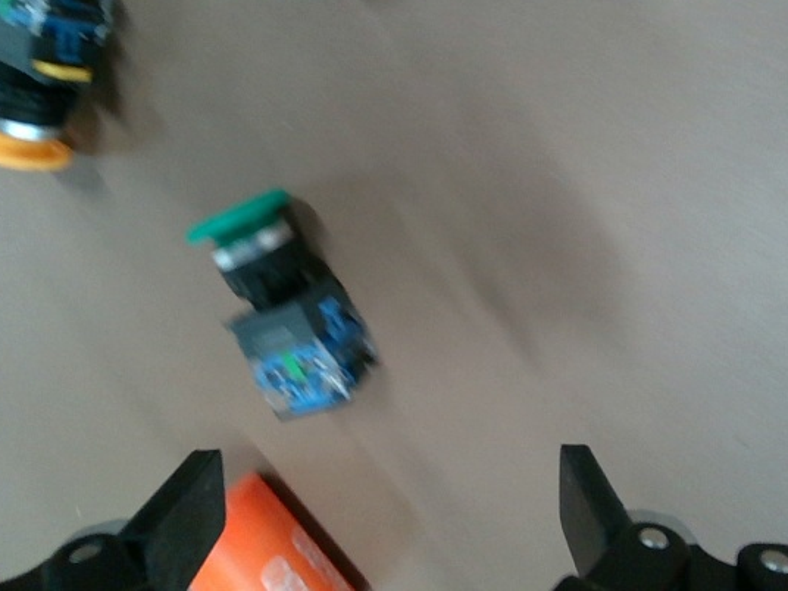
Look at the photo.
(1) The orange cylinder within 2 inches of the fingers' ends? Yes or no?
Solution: no
